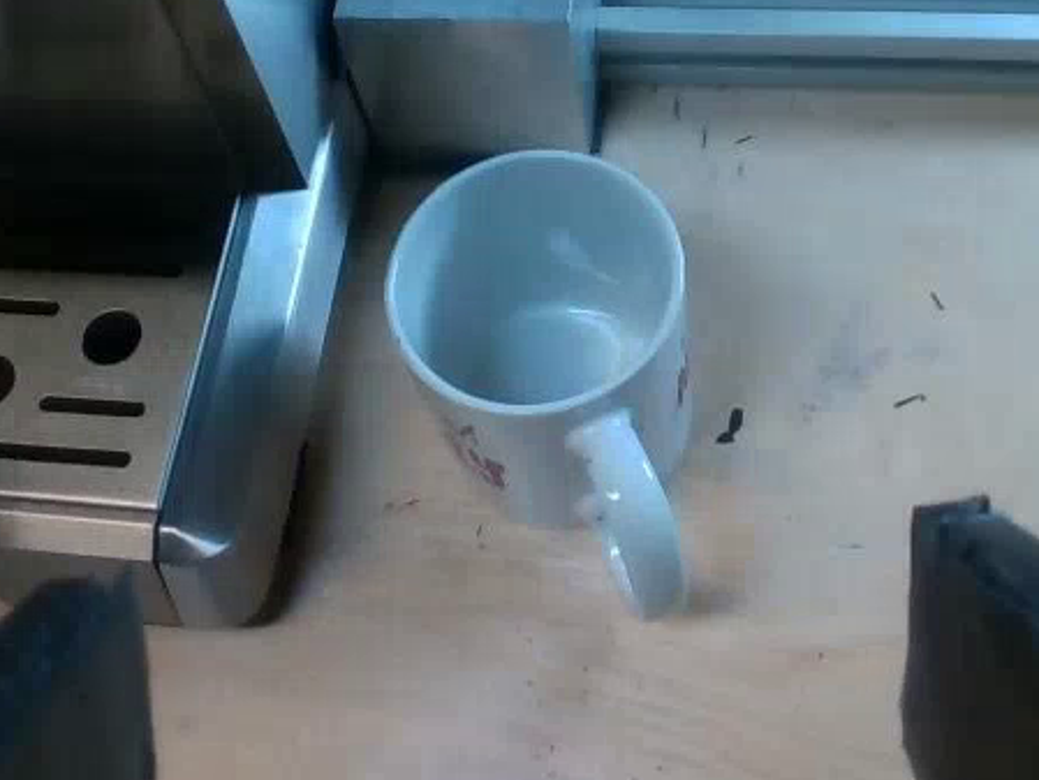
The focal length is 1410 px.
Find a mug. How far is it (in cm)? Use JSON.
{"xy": [533, 302], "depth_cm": 45.6}
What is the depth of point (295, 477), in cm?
44.3
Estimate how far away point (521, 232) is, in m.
0.422
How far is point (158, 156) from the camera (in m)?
0.450
